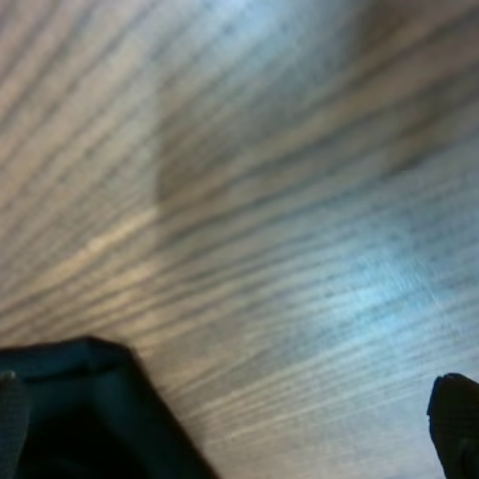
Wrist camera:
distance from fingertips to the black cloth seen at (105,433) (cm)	16
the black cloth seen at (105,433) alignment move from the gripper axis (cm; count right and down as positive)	[-6, 11]
